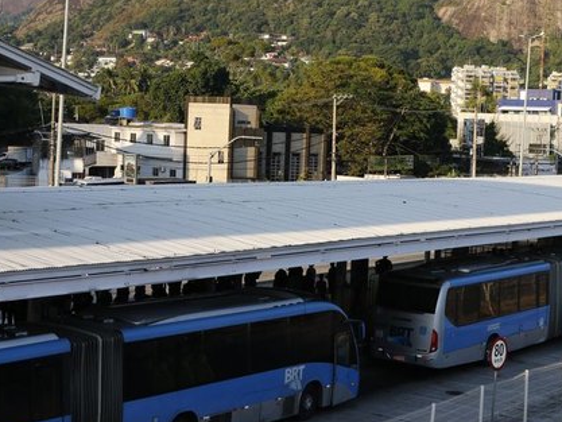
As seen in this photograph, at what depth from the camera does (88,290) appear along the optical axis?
57.1 ft

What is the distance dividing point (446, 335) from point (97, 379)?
35.9ft

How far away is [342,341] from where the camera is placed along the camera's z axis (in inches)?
896

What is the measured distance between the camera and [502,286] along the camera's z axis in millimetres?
28033

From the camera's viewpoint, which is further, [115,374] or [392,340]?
[392,340]

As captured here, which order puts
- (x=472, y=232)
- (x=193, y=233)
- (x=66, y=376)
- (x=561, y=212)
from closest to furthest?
(x=66, y=376) → (x=193, y=233) → (x=472, y=232) → (x=561, y=212)

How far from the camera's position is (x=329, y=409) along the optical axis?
22.8 metres

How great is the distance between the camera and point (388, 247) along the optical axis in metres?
23.8

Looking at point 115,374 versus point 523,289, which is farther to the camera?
point 523,289

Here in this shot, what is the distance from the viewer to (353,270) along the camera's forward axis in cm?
2906

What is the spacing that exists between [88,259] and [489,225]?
12.6 meters

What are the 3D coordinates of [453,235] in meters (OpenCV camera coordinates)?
(4.08, 0.57, 25.79)

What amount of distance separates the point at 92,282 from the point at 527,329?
1543 centimetres

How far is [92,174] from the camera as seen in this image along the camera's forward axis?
79.5m

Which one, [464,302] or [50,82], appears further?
[464,302]

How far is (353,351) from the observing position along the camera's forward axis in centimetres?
2321

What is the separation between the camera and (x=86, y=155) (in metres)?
78.0

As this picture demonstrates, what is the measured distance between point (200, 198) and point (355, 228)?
473cm

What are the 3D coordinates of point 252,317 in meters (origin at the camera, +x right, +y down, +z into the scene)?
(-0.52, 1.96, 20.36)

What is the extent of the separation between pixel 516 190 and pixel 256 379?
1911 centimetres

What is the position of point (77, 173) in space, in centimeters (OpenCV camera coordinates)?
(-1388, -259, 7502)

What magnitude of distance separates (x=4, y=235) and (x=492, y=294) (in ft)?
44.0

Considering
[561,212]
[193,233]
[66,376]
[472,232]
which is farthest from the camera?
[561,212]
